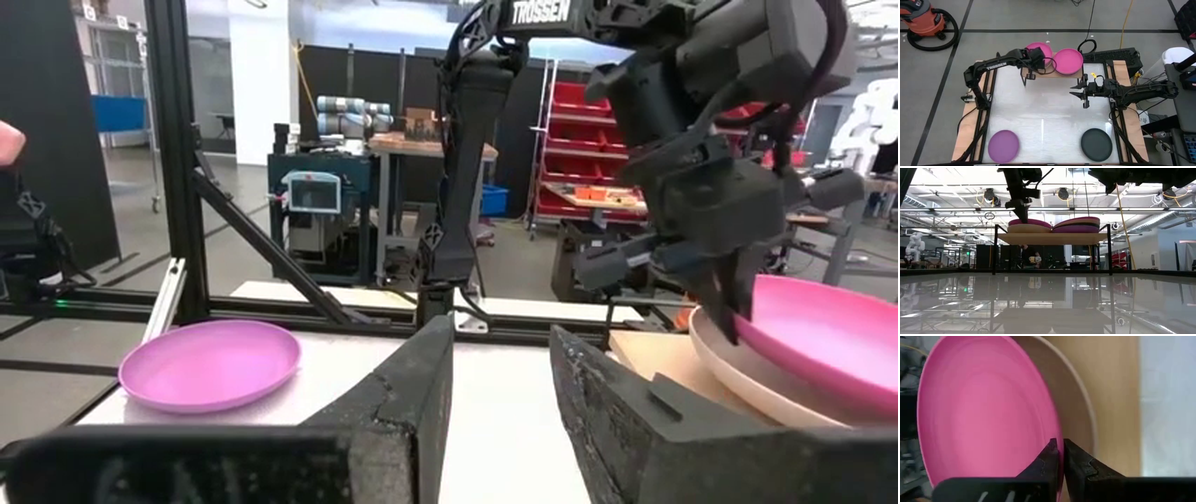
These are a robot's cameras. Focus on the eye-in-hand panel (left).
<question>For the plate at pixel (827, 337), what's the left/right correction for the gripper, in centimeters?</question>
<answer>31.3 centimeters to the right.</answer>
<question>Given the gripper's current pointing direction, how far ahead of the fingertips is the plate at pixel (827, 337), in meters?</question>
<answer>0.242 meters.</answer>
